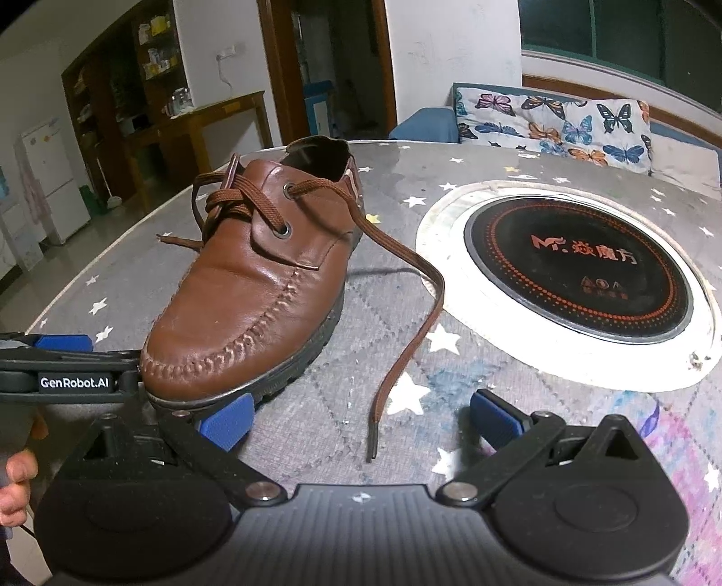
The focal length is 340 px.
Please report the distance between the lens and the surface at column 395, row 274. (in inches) Approx. 9.9 inches
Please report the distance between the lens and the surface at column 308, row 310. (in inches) Approx. 7.1 inches
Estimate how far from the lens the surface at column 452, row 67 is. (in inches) Approx. 60.2 inches
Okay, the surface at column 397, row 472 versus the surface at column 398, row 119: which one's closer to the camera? The surface at column 397, row 472
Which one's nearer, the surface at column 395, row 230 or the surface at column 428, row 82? The surface at column 395, row 230
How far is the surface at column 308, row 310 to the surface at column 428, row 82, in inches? Approx. 81.2 inches
